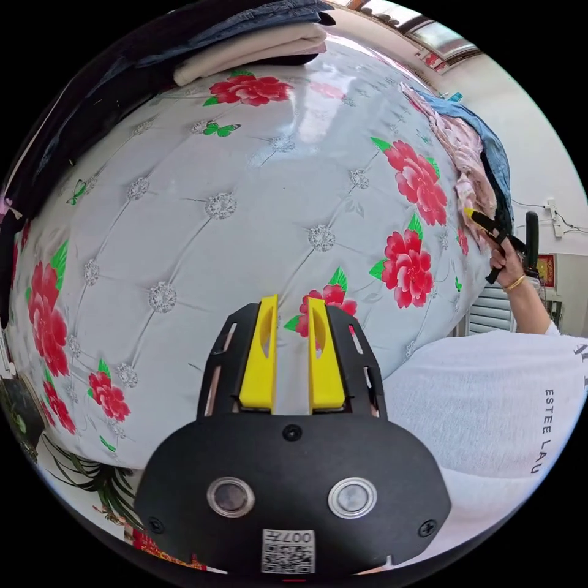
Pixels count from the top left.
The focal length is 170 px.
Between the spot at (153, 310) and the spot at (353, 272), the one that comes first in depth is the spot at (153, 310).
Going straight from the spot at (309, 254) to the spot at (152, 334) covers 19.1 centimetres.
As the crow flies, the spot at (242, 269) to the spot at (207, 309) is 5.4 centimetres.
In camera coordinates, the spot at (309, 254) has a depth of 18.4 centimetres.
